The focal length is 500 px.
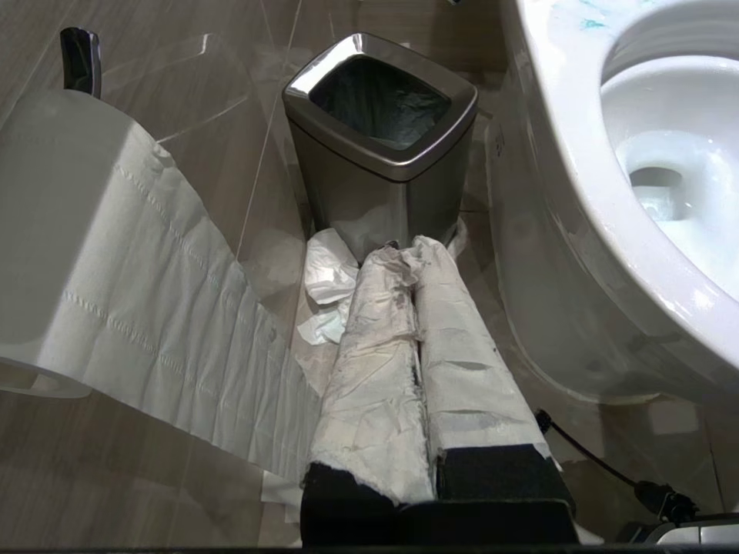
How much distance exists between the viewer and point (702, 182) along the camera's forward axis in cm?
62.6

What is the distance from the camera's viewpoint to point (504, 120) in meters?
0.868

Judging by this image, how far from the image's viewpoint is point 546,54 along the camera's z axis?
49.4cm

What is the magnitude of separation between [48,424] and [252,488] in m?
0.413

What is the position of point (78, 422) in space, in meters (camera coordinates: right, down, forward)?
(-0.182, 0.091, 0.314)

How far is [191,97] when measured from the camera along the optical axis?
0.476 m

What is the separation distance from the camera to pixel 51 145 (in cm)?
18.8

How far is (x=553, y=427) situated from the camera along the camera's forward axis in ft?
2.537

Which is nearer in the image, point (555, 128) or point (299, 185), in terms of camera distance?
point (555, 128)

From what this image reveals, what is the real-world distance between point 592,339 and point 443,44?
0.714 meters

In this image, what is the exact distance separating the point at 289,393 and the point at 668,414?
0.629 meters

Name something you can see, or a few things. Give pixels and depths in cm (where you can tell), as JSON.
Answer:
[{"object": "paper roll", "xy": [42, 246], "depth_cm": 17.3}, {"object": "bowl", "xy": [556, 231]}]

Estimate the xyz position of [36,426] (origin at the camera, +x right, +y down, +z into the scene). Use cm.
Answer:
(-18.7, 8.4, 28.1)

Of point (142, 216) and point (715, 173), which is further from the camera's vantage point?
point (715, 173)

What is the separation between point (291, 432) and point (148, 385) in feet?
0.857

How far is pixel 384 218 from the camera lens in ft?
2.329

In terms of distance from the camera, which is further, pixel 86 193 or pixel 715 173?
pixel 715 173

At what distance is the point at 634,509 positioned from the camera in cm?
71.4
